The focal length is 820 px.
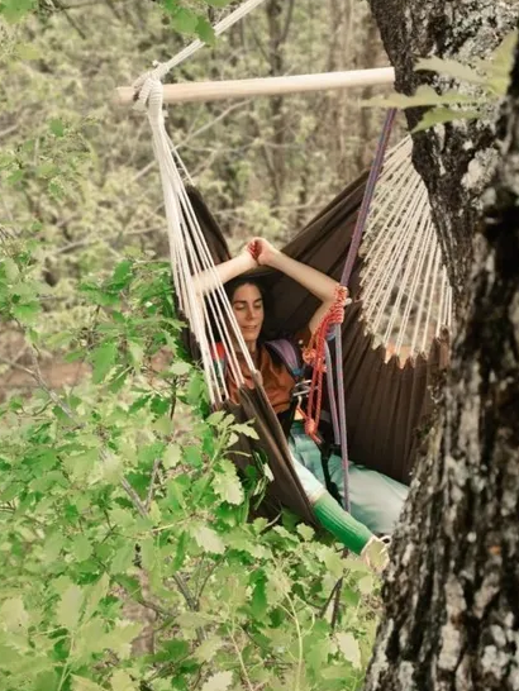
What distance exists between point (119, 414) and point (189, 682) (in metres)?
0.53

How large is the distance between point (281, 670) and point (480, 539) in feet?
3.01

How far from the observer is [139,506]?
1.52 metres

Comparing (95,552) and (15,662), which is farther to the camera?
(95,552)

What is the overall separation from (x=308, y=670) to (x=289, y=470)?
547mm

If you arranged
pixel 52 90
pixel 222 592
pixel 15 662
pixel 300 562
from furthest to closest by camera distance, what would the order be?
pixel 52 90 > pixel 300 562 > pixel 222 592 > pixel 15 662

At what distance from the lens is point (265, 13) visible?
6364 millimetres

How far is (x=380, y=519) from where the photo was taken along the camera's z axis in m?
2.06

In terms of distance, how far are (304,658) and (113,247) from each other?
475 centimetres

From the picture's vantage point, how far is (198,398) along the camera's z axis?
1.75 metres

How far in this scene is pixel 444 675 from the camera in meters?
0.65

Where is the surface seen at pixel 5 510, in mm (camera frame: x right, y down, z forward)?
(-539, 351, 1741)

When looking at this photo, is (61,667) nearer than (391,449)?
Yes

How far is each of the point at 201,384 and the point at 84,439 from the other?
0.35m

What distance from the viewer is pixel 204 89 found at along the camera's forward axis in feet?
5.76

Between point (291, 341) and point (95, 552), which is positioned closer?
point (95, 552)

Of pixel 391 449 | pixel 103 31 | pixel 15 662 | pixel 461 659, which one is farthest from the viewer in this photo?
pixel 103 31

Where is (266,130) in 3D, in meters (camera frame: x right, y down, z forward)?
(0.05, -1.64, 6.27)

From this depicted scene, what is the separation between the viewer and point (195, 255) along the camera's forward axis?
1899mm

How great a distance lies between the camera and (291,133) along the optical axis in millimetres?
6686

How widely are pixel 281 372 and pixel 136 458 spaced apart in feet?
2.71

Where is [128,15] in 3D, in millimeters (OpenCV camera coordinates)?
(-1006, -2532, 6304)

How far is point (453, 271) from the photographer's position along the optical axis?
1.03m
